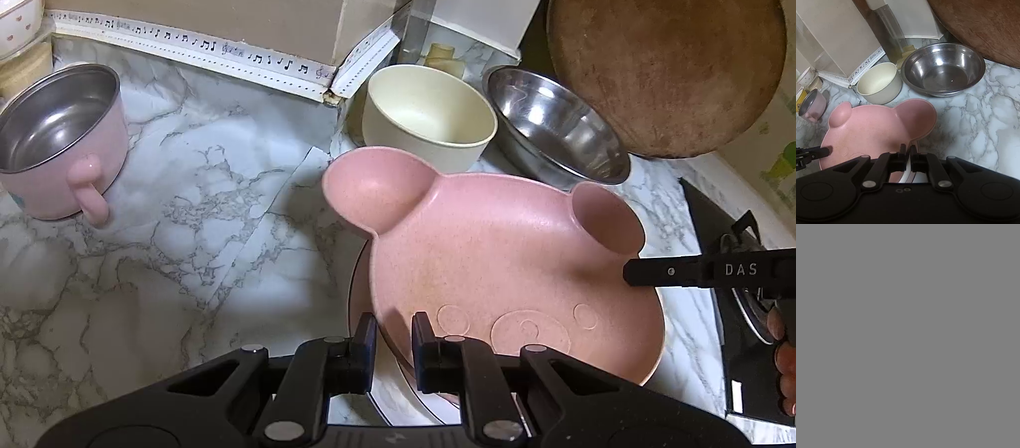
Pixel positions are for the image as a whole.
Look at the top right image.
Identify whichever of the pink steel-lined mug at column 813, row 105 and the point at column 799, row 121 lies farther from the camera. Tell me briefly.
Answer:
The more distant is the point at column 799, row 121.
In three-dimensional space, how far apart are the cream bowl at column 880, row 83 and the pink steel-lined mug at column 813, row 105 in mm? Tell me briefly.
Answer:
Roughly 245 mm.
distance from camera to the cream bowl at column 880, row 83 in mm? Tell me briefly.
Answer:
The camera is 355 mm from the cream bowl at column 880, row 83.
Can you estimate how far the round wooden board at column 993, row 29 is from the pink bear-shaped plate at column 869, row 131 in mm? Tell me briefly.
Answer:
approx 359 mm
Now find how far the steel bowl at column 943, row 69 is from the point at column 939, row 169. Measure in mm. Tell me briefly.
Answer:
Roughly 293 mm in a straight line.
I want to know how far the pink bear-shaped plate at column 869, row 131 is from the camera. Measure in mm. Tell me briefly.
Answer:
The pink bear-shaped plate at column 869, row 131 sits about 242 mm away.
